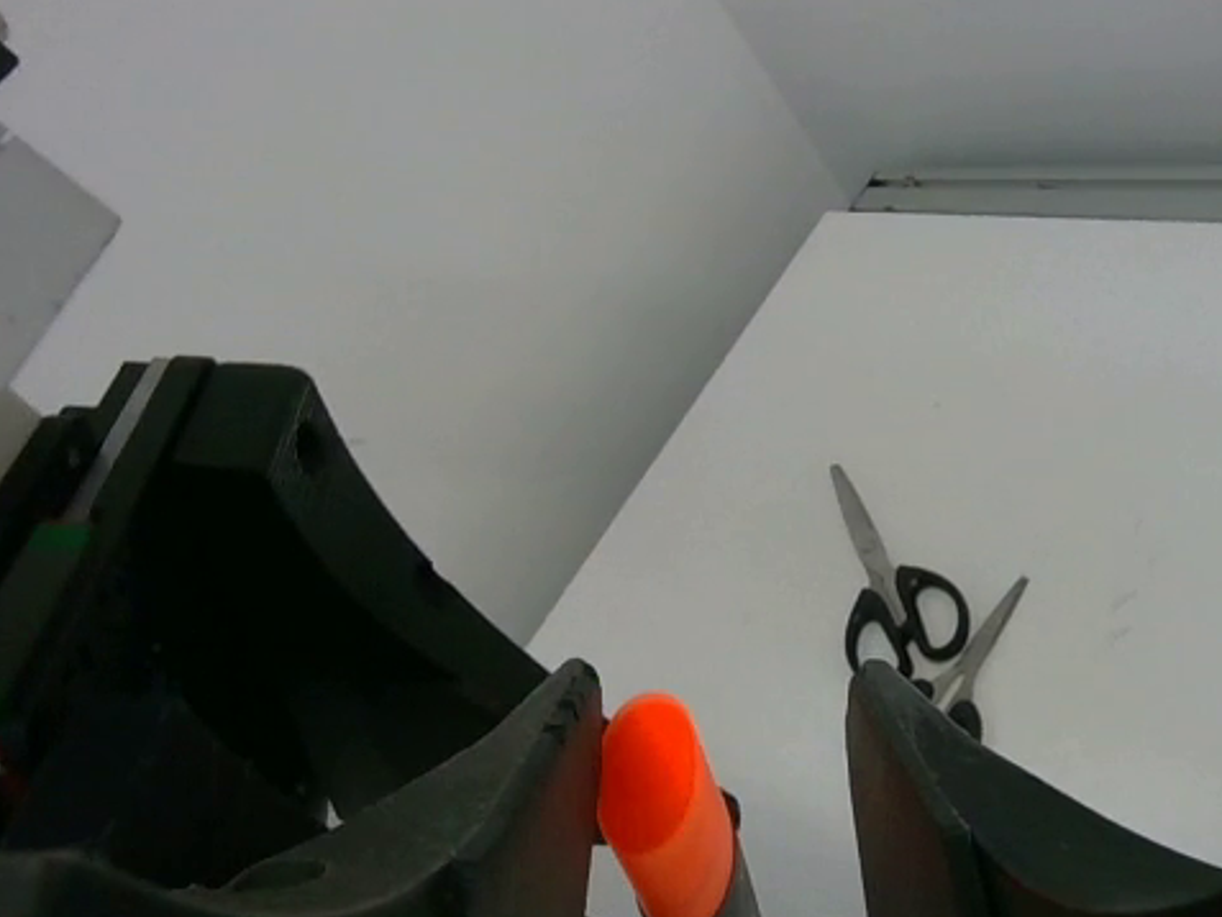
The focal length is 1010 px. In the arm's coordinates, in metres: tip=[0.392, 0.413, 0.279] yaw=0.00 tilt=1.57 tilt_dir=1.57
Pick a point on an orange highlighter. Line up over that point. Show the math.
Orange highlighter: at (664, 808)
Spot straight below the gripper: (724, 685)
Offset right in the picture ≈ -0.010 m
Offset up in the picture ≈ -0.016 m
Picture right, in the arm's axes = (cos(yaw), sin(yaw)) = (cos(0.00), sin(0.00)) = (1.000, 0.000)
Picture up, in the arm's axes = (-sin(yaw), cos(yaw)) = (0.000, 1.000)
Move = offset right * picture right + offset up * picture up = -0.010 * (1.000, 0.000) + (-0.016) * (0.000, 1.000) = (-0.010, -0.016) m
Target = tip + move = (0.392, 0.413) + (-0.010, -0.016) = (0.382, 0.397) m
Distance to move = sqrt((-0.010)^2 + (-0.016)^2) = 0.019 m
Already lined up (within 0.02 m)? 0.019 < 0.02, so yes
